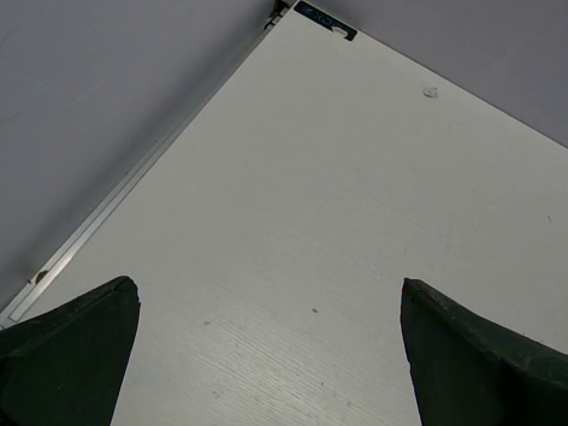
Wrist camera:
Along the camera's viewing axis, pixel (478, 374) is 8.8 centimeters out.
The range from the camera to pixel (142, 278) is 50.0 centimeters.
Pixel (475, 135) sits 74.4 centimeters from the camera.
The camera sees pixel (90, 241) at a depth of 50.9 centimeters.
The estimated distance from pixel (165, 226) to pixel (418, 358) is 44.5 centimeters.
